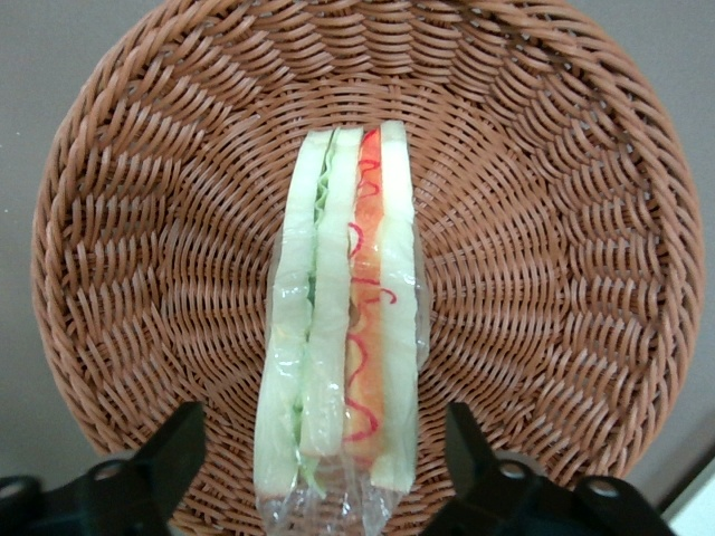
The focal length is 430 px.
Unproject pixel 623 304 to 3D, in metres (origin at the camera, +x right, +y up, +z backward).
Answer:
(0.122, -0.014, -0.199)

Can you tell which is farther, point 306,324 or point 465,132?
point 465,132

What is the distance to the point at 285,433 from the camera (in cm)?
12.5

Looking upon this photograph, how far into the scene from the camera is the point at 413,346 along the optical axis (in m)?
0.142

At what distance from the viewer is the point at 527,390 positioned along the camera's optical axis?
23.7 cm

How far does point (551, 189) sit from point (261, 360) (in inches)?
6.99

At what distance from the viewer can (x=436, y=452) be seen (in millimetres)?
249

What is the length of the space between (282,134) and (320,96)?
26 mm

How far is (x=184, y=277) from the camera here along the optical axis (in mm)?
233

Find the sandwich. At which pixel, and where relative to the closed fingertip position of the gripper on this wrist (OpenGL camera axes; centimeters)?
[341,323], offset (0.6, 3.6, 2.1)

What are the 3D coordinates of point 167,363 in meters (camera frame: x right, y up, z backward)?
(-0.108, -0.050, -0.240)

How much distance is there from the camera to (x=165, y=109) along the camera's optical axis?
0.631 feet

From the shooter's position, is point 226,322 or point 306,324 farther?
point 226,322

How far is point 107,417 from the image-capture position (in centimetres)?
21.5

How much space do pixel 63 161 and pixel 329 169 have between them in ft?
0.367

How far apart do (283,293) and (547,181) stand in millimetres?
148

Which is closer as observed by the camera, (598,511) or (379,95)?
(598,511)

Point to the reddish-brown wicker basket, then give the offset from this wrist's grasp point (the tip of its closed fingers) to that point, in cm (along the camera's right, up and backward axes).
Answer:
(559, 223), offset (11.4, 7.8, -5.8)

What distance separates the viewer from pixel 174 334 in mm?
241
